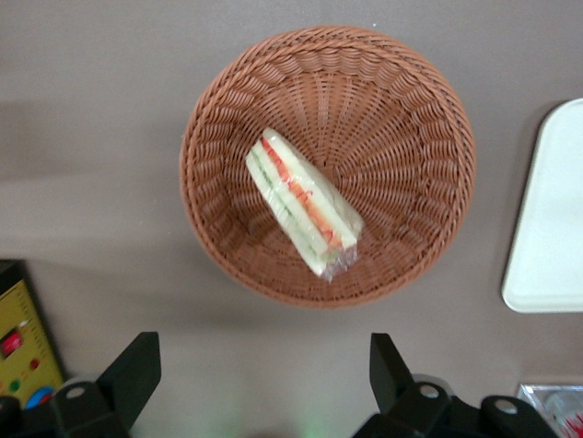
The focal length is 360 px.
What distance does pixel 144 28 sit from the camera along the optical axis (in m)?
0.35

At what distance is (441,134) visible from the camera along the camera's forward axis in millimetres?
345

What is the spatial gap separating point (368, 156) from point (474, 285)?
23.3cm

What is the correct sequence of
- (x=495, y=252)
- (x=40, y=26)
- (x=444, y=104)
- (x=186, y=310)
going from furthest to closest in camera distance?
(x=186, y=310)
(x=495, y=252)
(x=40, y=26)
(x=444, y=104)

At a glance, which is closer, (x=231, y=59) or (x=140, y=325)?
(x=231, y=59)

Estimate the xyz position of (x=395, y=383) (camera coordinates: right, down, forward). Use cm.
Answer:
(3.3, 5.2, 11.2)

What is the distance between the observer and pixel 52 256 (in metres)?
0.47

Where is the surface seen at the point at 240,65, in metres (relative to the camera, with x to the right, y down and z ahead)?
(-0.044, -0.133, 0.312)

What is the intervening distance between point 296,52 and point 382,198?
18.4 centimetres

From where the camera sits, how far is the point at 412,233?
40.5 centimetres

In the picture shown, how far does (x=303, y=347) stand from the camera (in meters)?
0.52

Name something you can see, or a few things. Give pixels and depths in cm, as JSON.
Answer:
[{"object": "reddish-brown wicker basket", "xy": [412, 136], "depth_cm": 37.2}, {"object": "cream tray", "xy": [553, 219], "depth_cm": 41.7}, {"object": "sandwich", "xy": [303, 204], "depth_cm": 32.3}, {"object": "yellow control box", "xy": [20, 352], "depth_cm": 46.4}]

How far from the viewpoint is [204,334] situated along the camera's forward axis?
20.22 inches

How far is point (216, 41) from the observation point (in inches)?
14.06

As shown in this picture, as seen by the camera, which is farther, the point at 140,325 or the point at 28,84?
the point at 140,325

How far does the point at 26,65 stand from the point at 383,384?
1.484ft

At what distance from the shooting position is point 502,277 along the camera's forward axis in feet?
1.49

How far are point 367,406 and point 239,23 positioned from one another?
558 mm
